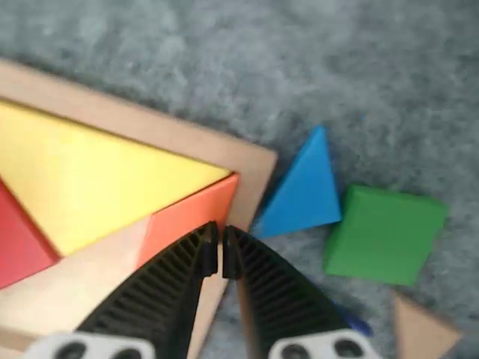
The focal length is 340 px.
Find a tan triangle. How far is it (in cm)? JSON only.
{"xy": [421, 327], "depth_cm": 13.7}
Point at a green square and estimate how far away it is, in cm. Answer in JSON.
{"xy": [385, 233], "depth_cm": 12.1}
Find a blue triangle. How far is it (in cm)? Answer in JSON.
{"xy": [303, 191], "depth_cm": 11.7}
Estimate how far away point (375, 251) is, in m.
0.124
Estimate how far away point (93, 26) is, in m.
0.110
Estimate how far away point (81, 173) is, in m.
0.115
